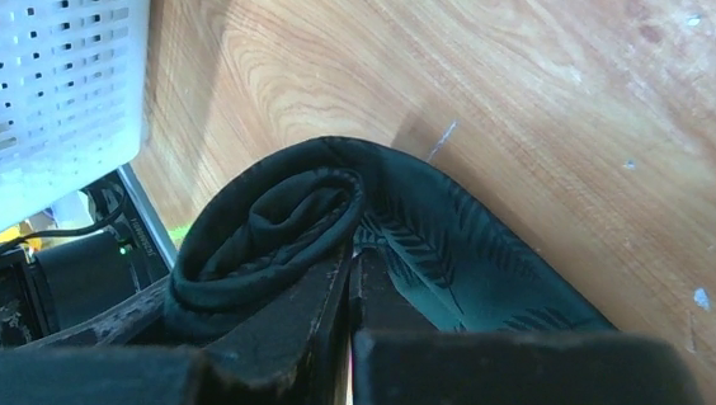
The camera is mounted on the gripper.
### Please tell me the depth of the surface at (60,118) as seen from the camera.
Approximately 25.9 centimeters.

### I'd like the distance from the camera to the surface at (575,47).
Approximately 10.7 centimeters.

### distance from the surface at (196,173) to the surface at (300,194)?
Approximately 16.0 centimeters.

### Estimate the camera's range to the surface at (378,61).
Approximately 15.4 centimeters.

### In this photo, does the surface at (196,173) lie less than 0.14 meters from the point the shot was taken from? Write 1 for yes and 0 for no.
0

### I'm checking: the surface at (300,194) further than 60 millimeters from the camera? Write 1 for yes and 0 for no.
1

